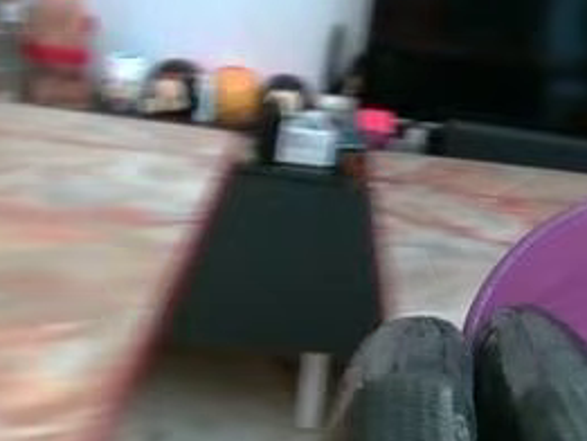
farther-by the spot at pixel (97, 277) vs the spot at pixel (455, 379) ... 534 mm
the spot at pixel (493, 192) minus the spot at pixel (181, 232) depth ... 208 mm
sensor-to-spot at pixel (149, 257) distance ... 661 mm
spatial distance the spot at pixel (149, 257) to the spot at pixel (181, 232) ... 74 mm
